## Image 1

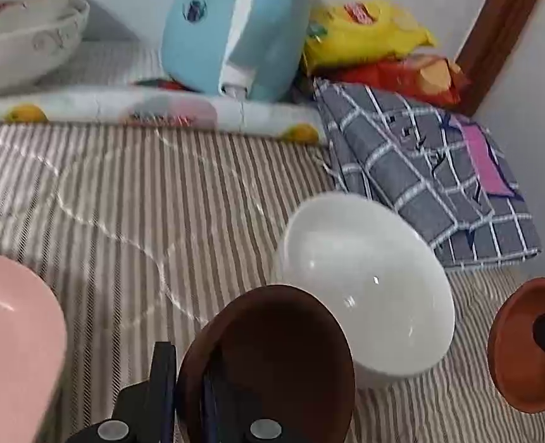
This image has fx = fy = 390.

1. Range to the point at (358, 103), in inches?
13.5 inches.
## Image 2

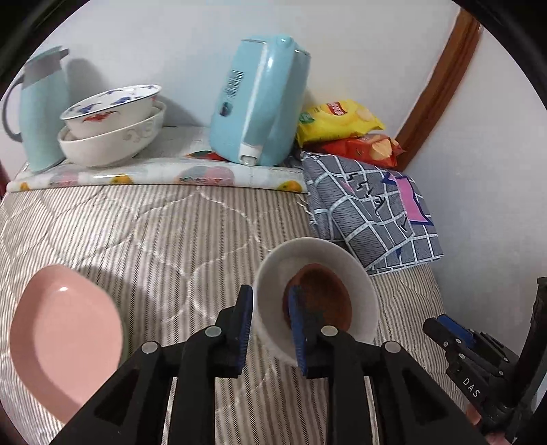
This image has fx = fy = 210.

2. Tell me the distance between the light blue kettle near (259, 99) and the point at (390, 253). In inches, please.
11.2 inches.
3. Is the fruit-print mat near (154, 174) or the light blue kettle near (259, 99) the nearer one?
The light blue kettle.
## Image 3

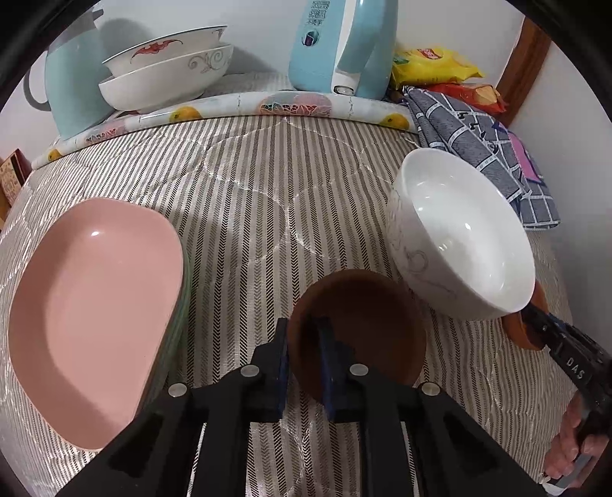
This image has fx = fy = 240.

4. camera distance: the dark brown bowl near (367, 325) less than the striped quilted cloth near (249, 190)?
Yes.
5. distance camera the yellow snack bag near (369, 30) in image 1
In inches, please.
16.4 inches.
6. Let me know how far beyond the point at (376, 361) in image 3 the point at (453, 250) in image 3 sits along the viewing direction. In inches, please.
1.4 inches.
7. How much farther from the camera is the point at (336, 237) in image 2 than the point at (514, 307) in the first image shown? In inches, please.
3.7 inches.
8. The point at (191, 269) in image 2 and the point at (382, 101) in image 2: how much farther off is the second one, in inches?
6.8 inches.
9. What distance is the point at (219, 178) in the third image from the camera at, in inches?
7.0 inches.
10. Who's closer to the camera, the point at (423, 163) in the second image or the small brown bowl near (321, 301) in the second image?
The small brown bowl near (321, 301) in the second image.
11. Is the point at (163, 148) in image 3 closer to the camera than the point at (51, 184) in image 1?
Yes.
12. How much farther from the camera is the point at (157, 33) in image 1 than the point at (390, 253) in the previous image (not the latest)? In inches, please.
5.8 inches.
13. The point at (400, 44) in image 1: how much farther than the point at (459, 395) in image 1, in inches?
6.2 inches.
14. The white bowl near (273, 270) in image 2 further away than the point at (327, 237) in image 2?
No.
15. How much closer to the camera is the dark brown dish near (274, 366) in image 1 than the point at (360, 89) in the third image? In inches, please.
4.0 inches.
